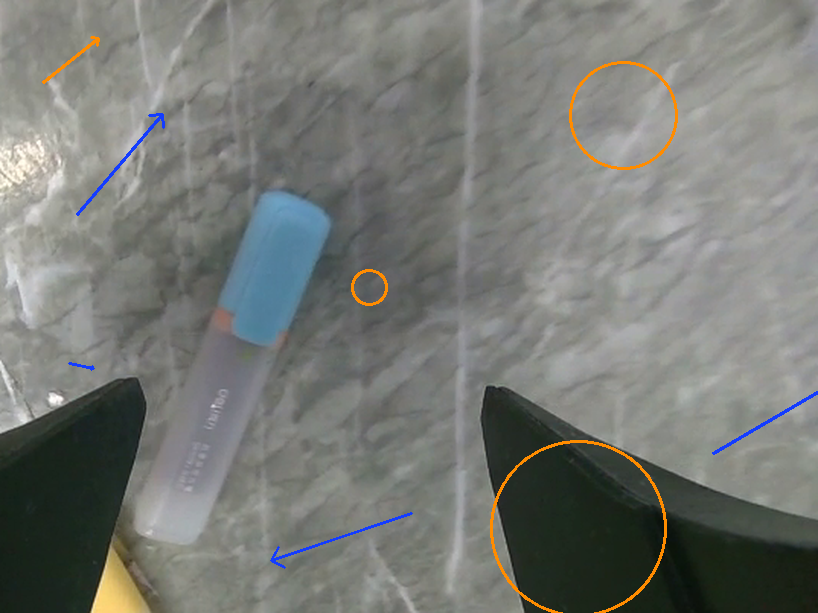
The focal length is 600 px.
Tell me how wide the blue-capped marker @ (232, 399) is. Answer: 2.2 cm, roughly.
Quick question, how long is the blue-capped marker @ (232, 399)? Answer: close to 11.8 cm
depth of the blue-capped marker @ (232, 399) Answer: It's 18.6 cm away.
